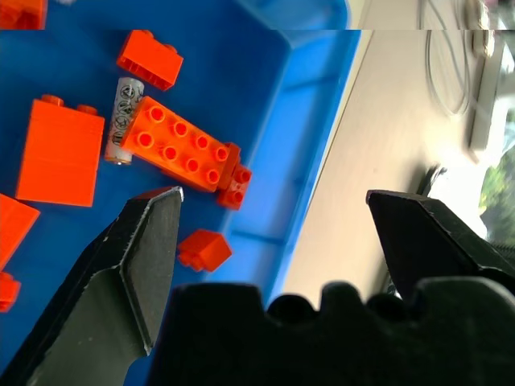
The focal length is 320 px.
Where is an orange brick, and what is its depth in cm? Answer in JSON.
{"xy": [159, 137], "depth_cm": 16.1}
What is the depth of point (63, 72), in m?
0.155
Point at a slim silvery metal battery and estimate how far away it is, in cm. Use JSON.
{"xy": [129, 90], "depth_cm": 15.8}
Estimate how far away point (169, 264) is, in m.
0.089
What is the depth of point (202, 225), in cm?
19.3
